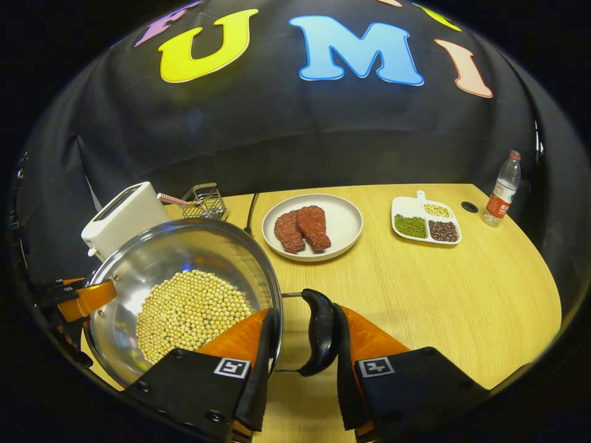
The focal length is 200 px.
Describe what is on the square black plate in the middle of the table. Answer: The plate in the middle is actually round and white, and it holds two reddish-brown pieces that look like meat.
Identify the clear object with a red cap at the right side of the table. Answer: It is a plastic bottle.
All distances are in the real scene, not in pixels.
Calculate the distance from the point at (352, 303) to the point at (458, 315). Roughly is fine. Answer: 185 mm
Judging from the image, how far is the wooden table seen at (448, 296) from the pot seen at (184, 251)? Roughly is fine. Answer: 411 mm
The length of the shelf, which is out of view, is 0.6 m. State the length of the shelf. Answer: The shelf is 0.6 m long.
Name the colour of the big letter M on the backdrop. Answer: The letter M is blue.
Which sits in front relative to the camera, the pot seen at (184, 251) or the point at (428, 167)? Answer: the pot seen at (184, 251)
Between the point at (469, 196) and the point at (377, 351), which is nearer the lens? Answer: the point at (377, 351)
